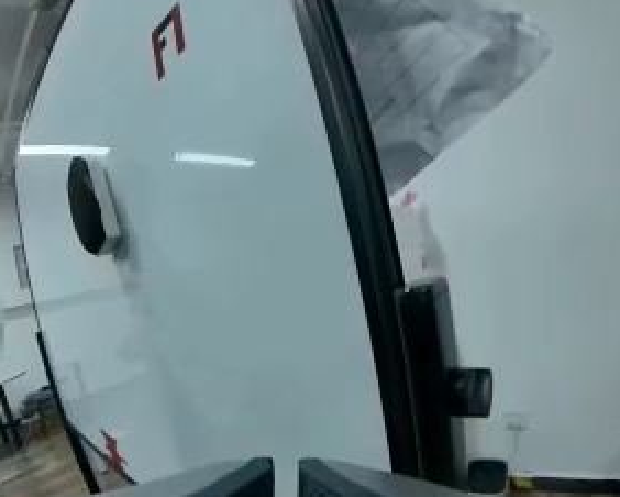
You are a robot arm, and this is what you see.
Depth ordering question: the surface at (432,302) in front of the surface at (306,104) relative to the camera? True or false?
True.
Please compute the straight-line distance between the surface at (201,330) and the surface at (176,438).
17.6 centimetres.
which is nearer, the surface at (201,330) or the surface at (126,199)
The surface at (201,330).
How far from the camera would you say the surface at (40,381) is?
267.5 centimetres.
